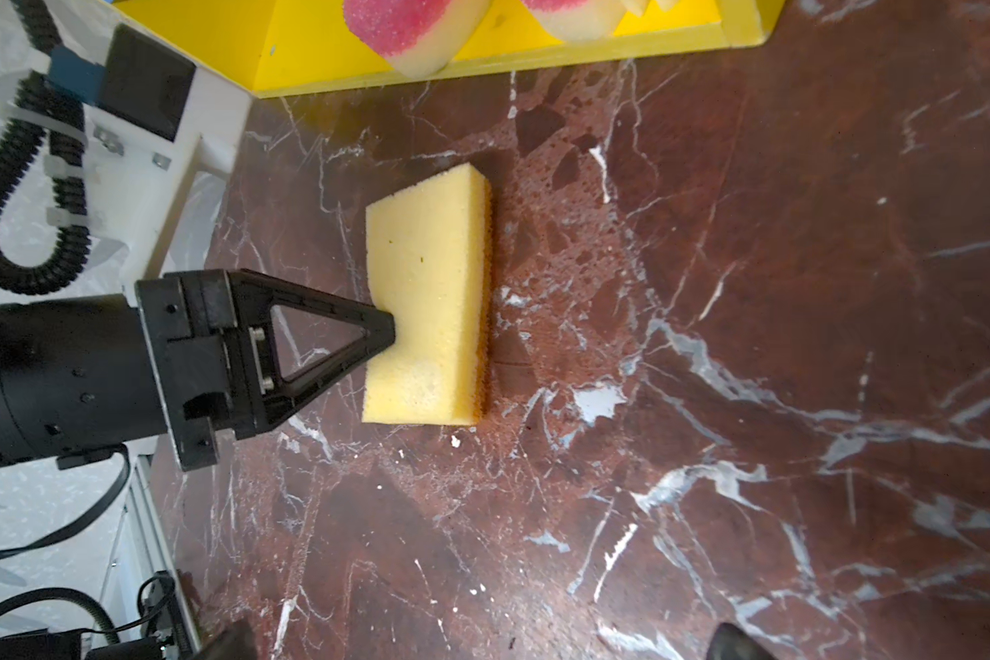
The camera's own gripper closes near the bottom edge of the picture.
(1) Wrist camera view: which way, up or down, to aim the gripper at the yellow sponge seen at (427, 307)?
Solution: up
(2) Figure out whether the yellow sponge seen at (427, 307) lies left or right of the hand.
Solution: left
(3) What forward distance along the gripper's pointing direction separates the fingertips from the yellow sponge seen at (427, 307) in centimeters? Roughly is fine.
Solution: 15
